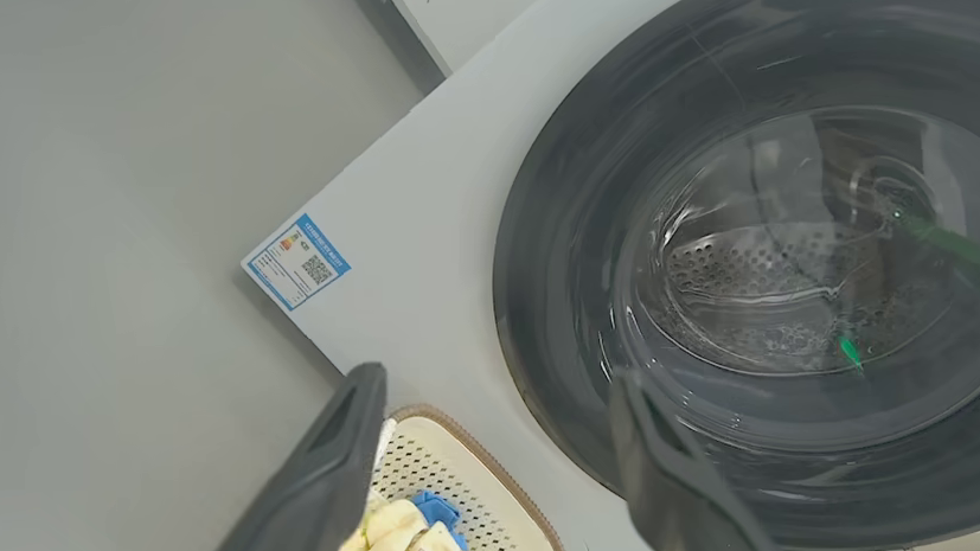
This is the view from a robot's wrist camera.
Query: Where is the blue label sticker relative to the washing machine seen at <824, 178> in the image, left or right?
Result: left
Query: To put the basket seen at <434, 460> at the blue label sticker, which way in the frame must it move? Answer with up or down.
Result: up
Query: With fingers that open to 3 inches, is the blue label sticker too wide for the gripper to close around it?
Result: no
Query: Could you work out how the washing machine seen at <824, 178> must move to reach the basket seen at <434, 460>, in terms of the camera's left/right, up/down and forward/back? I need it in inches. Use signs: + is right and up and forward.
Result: -12.2, -10.1, 6.2
